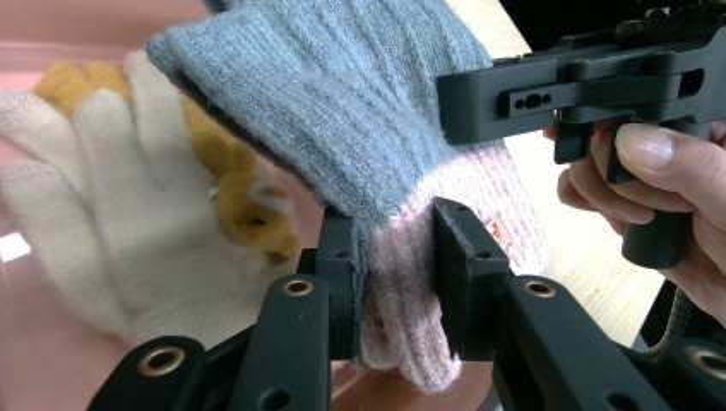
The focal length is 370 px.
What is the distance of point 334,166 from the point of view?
9.1 centimetres

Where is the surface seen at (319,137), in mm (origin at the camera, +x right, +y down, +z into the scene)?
(-11, -17, 91)

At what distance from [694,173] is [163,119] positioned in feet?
0.744

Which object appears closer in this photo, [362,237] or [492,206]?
[362,237]

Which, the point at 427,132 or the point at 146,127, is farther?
the point at 146,127

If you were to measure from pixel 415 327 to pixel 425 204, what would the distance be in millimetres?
31

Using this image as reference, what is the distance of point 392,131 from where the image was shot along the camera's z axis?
104mm

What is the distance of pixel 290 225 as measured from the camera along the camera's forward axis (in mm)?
184

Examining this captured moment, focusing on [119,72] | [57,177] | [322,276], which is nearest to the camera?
[322,276]

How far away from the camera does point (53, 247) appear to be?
0.143 meters

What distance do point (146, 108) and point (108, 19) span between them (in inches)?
2.62

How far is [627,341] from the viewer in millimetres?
413

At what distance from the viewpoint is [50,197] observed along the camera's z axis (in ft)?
0.501

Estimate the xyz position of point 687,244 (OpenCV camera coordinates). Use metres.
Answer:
(0.159, 0.019, 0.181)

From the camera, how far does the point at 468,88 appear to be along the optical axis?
123 millimetres

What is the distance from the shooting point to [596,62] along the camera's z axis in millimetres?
122

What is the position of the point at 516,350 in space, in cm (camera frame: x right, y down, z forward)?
(2.8, 2.6, 6.8)

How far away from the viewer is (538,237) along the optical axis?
0.432ft

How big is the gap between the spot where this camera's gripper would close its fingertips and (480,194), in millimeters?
31

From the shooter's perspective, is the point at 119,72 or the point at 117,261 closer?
the point at 117,261

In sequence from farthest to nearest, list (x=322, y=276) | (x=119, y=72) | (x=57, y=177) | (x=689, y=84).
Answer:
(x=119, y=72) → (x=57, y=177) → (x=689, y=84) → (x=322, y=276)

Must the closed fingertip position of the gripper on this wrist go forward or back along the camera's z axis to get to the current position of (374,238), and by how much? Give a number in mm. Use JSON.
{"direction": "back", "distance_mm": 23}

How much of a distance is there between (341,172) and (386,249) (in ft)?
0.071

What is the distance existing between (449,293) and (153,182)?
138 mm

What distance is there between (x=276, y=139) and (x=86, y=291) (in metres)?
0.108

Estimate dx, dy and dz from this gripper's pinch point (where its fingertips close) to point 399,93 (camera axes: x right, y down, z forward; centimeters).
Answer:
(0.3, -4.6, 1.3)

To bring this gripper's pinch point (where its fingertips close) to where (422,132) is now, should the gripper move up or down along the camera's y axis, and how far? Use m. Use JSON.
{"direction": "up", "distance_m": 0.032}
